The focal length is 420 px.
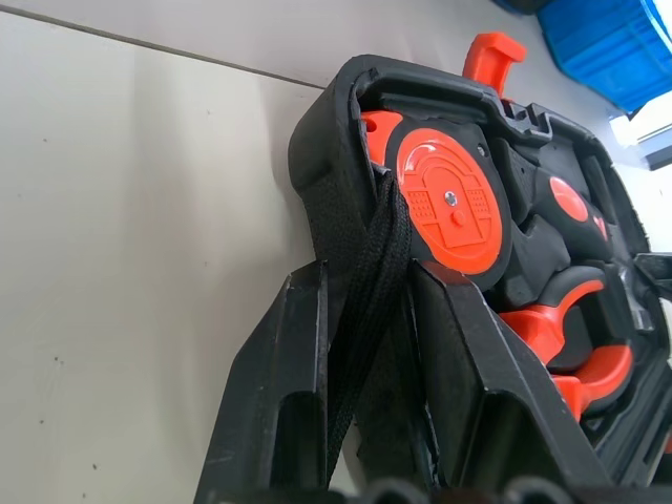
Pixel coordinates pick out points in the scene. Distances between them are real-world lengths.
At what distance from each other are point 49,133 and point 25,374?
51 mm

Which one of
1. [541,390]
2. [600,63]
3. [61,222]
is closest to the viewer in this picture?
[541,390]

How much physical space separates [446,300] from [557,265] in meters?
0.114

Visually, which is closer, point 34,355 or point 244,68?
point 34,355

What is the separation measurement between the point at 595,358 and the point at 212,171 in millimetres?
165

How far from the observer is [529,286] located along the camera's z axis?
0.148 metres

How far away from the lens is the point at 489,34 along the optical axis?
180 millimetres

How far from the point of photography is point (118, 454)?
3.11 inches

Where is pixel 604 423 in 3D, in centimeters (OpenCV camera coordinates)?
(9.9, 6.3, 15.2)

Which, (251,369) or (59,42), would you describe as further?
(59,42)

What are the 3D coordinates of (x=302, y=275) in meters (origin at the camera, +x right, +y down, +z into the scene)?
(-0.007, 0.004, 0.088)

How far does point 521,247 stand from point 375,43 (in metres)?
0.114

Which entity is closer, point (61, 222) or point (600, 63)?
point (61, 222)

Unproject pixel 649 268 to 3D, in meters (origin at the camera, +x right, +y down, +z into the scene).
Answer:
(0.162, 0.006, 0.212)

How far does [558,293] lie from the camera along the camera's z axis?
0.506 ft

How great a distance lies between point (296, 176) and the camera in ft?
0.392

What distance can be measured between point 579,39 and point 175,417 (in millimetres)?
493

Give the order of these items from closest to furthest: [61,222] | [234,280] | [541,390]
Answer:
[541,390] → [61,222] → [234,280]

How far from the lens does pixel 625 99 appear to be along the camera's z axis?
1.855 ft

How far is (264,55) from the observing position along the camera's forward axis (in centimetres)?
14.1

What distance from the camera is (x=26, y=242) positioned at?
0.264 feet

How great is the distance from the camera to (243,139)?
0.404 ft

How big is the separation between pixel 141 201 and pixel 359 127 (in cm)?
5.6
